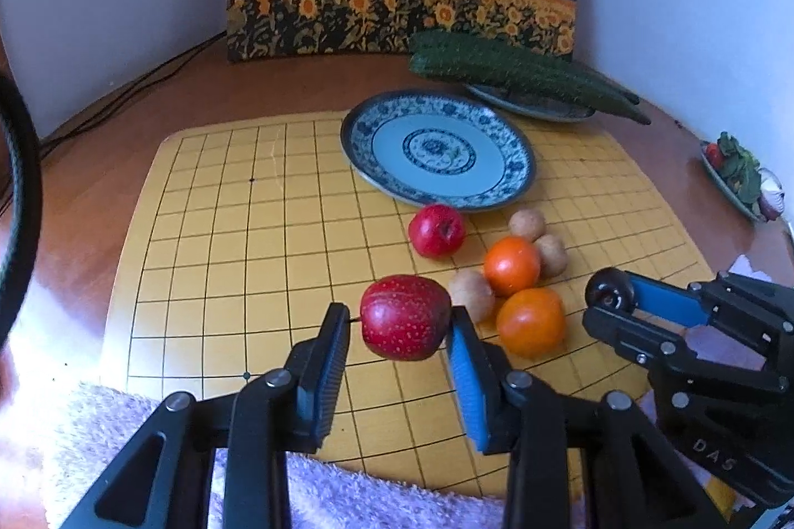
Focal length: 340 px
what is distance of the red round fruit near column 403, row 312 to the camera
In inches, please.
3.9
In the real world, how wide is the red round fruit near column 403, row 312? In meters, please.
0.029
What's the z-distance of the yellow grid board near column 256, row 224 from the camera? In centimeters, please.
19.6
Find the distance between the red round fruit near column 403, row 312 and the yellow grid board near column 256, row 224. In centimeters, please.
13.2
